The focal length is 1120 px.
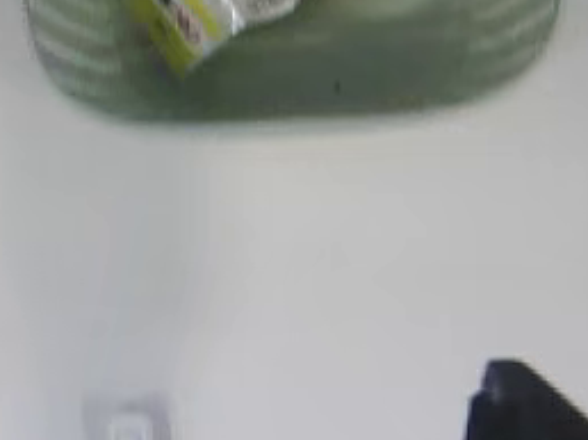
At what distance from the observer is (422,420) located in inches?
15.11

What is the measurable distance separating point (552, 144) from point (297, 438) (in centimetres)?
13.3

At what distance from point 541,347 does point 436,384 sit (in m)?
0.037

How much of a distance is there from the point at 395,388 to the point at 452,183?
72 millimetres

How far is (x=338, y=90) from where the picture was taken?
0.390 metres

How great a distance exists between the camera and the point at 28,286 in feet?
1.273

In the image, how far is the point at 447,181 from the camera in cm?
38.8

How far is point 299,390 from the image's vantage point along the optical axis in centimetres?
38.5

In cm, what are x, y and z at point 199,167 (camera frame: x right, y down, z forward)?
(-3.3, -1.8, 39.0)

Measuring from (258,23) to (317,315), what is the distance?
0.104 m

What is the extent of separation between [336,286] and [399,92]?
0.070m

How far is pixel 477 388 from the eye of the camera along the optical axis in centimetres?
38.4

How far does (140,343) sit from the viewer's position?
0.386 meters

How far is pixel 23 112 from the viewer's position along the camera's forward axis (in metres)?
0.392

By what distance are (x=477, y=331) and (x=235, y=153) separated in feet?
0.335

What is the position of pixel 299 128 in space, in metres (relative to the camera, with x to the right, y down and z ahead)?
(0.002, -0.032, 0.389)

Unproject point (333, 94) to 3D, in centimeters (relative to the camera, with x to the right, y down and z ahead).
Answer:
(1.4, -4.4, 39.0)

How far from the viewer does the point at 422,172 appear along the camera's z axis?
15.28 inches
